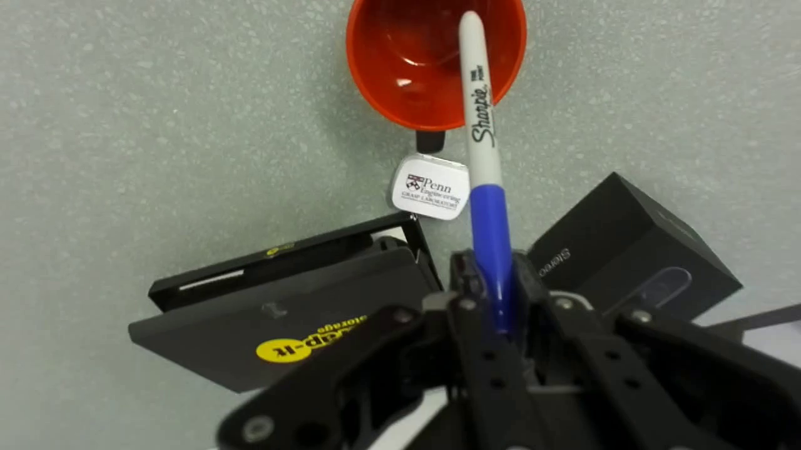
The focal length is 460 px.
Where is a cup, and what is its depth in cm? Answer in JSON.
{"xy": [402, 35], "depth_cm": 29.3}
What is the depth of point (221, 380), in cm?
47.2
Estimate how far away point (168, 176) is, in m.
0.369
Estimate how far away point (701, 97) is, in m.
0.328
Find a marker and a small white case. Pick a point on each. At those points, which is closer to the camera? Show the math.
Marker: at (488, 195), depth ≈ 17.4 cm
Small white case: at (432, 179), depth ≈ 35.2 cm
Comparison: 17.4 < 35.2
Closer to the camera: marker
